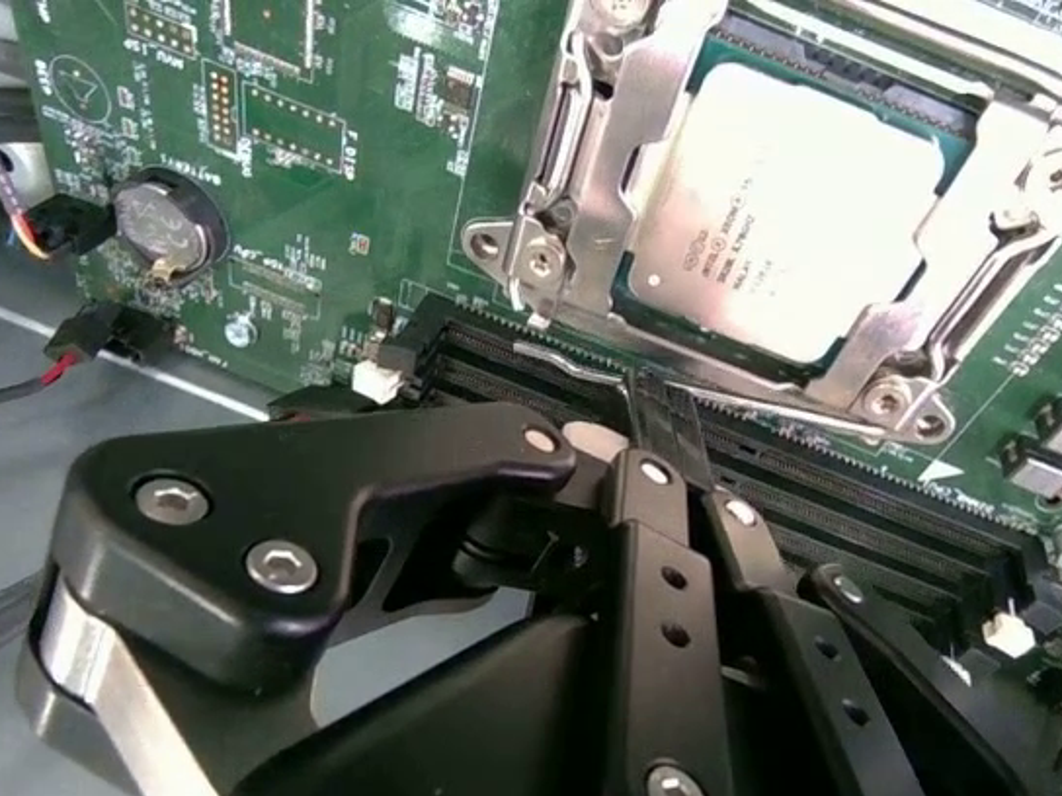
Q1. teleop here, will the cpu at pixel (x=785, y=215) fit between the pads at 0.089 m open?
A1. Yes

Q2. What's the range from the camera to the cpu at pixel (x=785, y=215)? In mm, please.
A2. 123

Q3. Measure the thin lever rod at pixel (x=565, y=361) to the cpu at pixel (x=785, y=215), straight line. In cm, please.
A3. 5.5

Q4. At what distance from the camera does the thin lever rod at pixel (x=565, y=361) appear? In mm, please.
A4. 159

